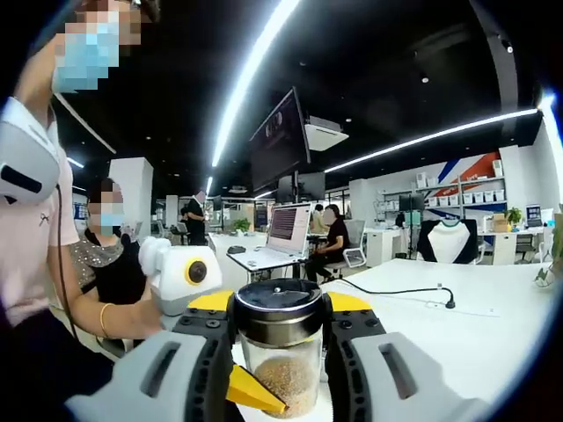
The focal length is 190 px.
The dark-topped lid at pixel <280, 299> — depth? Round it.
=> The dark-topped lid at pixel <280, 299> sits about 0.1 meters away.
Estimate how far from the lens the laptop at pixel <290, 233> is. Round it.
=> I'd say 0.9 meters.
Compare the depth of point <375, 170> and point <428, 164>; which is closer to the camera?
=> I'd say point <428, 164>.
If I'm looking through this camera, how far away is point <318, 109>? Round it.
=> That's 2.8 meters.
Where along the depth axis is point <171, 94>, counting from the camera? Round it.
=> It's roughly 2.0 meters from the lens.
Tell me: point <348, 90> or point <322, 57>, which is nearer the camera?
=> Should be point <322, 57>.
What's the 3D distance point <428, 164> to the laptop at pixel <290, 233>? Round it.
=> 5.3 meters or so.
